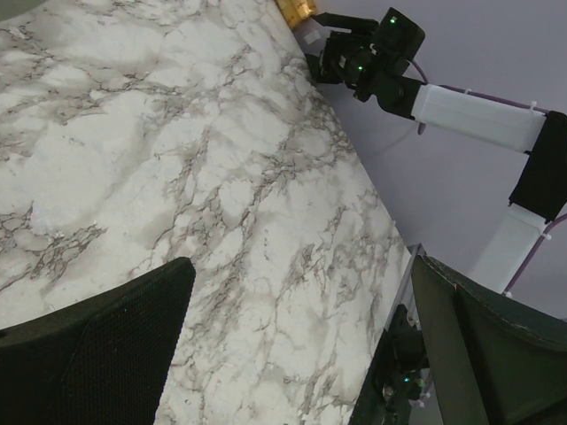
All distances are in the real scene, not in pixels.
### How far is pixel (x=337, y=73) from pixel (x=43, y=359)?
69.8 cm

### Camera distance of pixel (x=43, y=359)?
7.3 cm

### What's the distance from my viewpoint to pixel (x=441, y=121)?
54.3 cm

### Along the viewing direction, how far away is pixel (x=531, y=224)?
47.9 cm

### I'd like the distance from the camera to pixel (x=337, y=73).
69.6 cm

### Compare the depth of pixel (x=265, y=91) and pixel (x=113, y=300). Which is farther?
Pixel (x=265, y=91)

